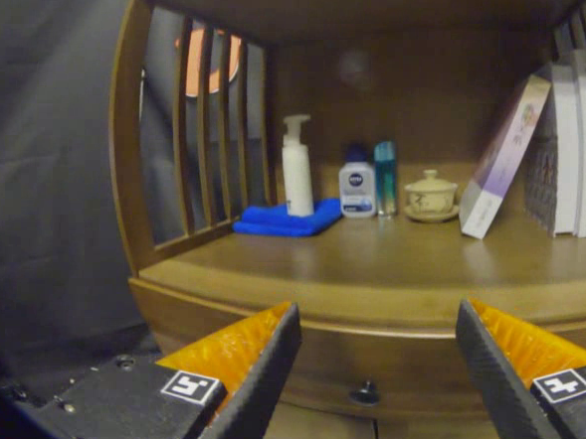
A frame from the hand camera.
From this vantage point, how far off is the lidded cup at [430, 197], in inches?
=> That's 16.9 in.
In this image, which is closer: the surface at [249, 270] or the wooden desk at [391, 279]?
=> That would be the wooden desk at [391, 279].
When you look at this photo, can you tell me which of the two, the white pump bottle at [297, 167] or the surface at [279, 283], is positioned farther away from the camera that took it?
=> The white pump bottle at [297, 167], I'd say.
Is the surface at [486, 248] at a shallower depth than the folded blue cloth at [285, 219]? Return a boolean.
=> True
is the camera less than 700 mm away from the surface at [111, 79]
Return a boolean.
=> True
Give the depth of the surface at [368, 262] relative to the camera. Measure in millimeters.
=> About 330 mm from the camera.
